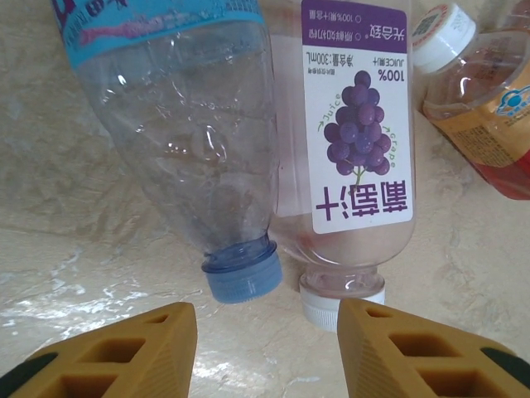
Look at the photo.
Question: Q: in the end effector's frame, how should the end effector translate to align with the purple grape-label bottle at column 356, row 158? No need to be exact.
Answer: right: 4 centimetres and up: 3 centimetres

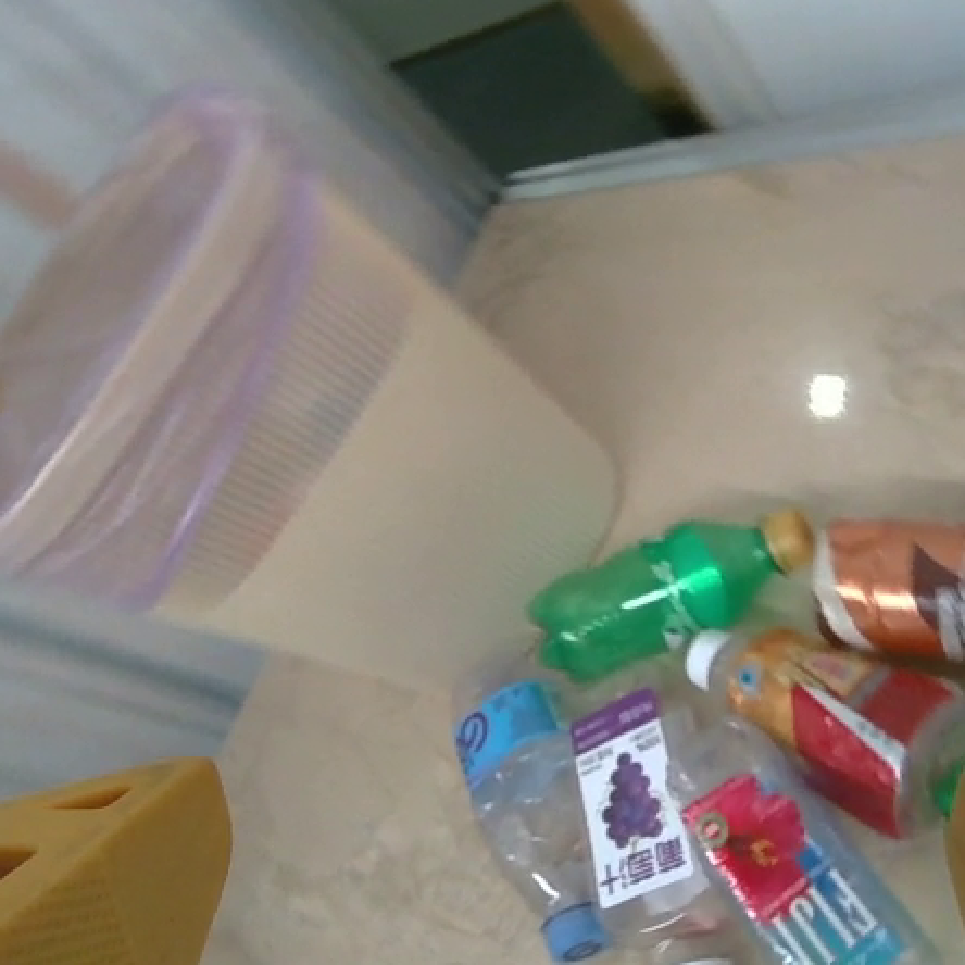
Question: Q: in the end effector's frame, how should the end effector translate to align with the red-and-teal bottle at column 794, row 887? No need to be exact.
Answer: right: 8 centimetres and down: 21 centimetres

